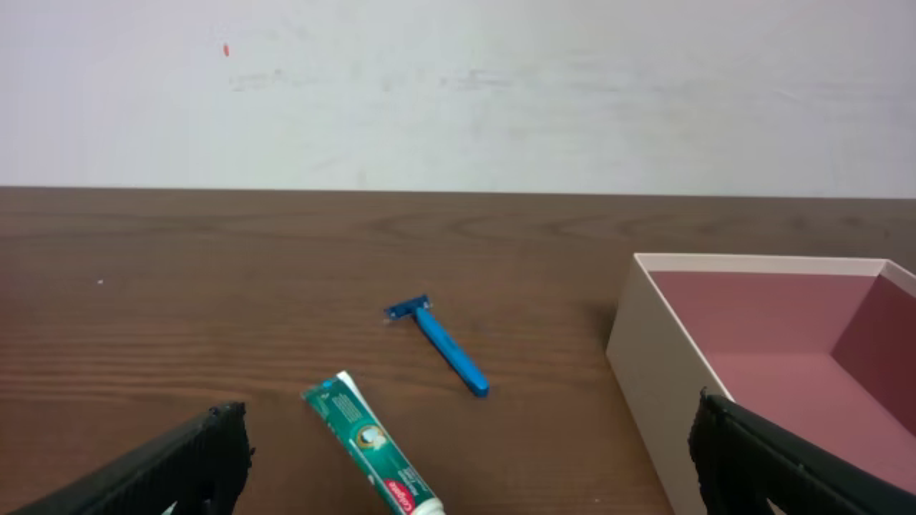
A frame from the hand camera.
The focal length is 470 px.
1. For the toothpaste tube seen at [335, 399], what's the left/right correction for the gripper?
Roughly 8.0cm left for the toothpaste tube seen at [335, 399].
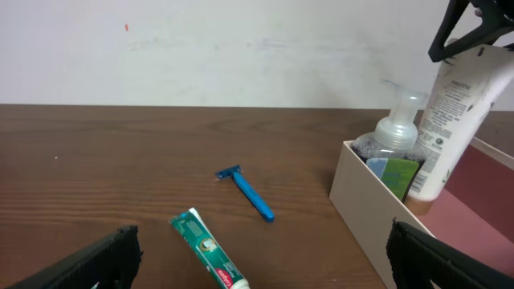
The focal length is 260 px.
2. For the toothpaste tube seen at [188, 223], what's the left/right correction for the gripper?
Roughly 8.0cm left for the toothpaste tube seen at [188, 223].
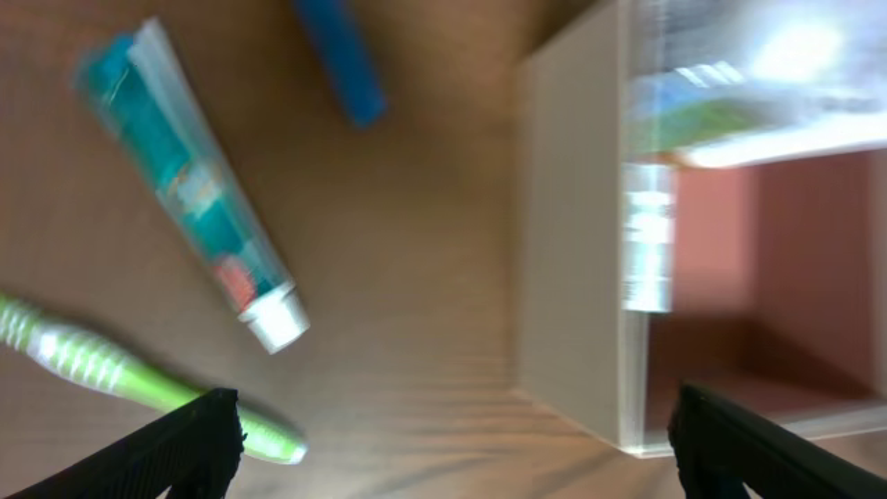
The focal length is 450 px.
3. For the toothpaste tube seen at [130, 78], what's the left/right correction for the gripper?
Roughly 13.1cm left for the toothpaste tube seen at [130, 78].
